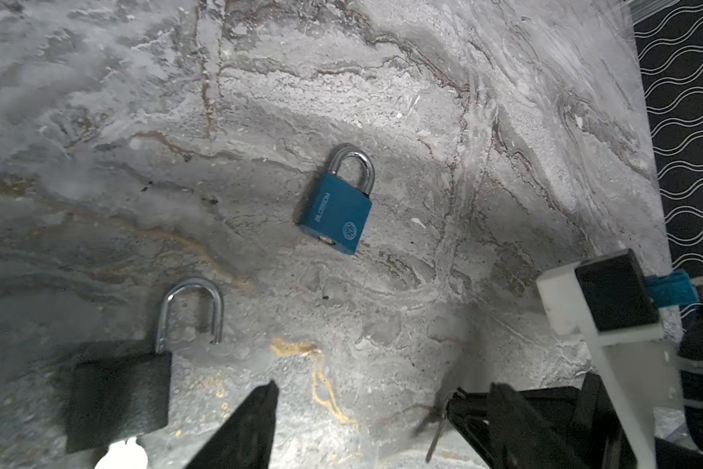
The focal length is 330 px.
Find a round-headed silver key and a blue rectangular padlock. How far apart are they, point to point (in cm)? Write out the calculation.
Round-headed silver key: at (118, 467), depth ≈ 13.1 cm
Blue rectangular padlock: at (337, 210), depth ≈ 19.4 cm
Difference across the image ≈ 12.5 cm
Depth difference = 19.4 - 13.1 = 6.3 cm
Total distance = sqrt(difference across the image^2 + depth difference^2) = sqrt(12.5^2 + 6.3^2) = 14.0 cm
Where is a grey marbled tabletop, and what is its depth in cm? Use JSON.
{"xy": [431, 94], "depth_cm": 27.9}
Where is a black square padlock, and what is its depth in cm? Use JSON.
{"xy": [118, 396], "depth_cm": 12.9}
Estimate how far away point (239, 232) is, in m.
0.17
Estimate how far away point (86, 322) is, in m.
0.14
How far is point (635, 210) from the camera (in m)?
0.51
